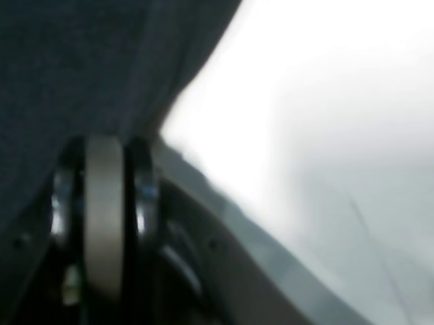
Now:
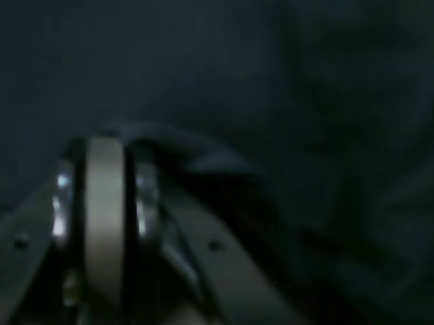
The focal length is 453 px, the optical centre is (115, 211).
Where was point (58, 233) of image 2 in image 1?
on the gripper
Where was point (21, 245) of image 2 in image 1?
on the gripper
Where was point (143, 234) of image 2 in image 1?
on the gripper
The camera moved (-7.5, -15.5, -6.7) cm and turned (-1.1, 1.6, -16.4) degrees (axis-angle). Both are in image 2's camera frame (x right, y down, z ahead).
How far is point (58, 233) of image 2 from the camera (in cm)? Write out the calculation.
Same point in image 1: it moves with the camera, so can't triangulate
Depth by eye ≈ 8.9 cm
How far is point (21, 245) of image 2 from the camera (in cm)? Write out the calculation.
Same point in image 1: it moves with the camera, so can't triangulate
Depth by eye ≈ 8.6 cm
